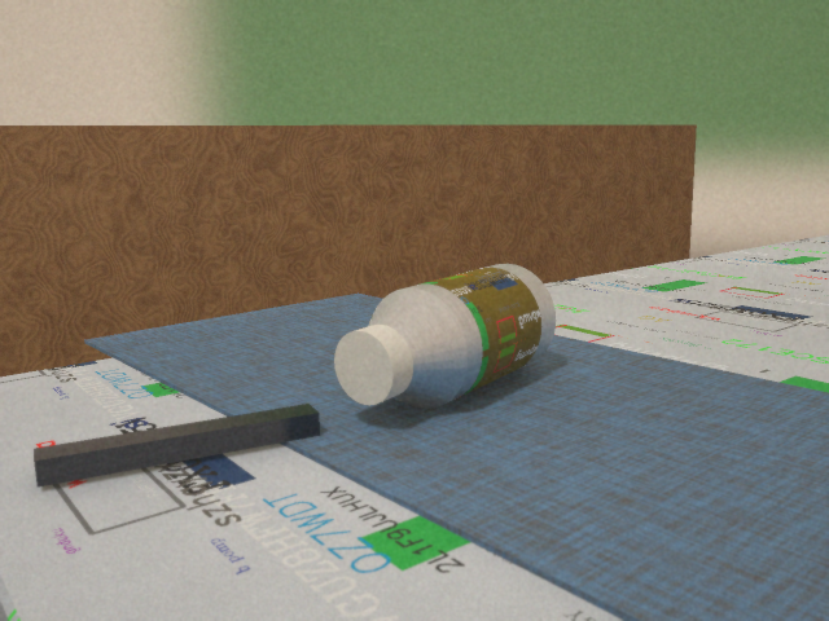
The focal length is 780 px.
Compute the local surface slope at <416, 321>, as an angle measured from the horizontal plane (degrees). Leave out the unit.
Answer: 43
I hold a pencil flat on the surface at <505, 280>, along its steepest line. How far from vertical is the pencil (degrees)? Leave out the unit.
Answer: 61
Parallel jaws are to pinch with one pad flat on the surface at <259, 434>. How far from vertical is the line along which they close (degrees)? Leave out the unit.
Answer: 90
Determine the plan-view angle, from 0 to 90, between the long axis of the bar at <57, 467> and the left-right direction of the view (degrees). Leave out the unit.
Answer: 25
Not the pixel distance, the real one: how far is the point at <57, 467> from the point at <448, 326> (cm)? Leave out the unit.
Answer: 15
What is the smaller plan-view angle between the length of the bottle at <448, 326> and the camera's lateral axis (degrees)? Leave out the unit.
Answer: 53
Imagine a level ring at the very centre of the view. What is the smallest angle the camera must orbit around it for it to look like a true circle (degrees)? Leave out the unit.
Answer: 78
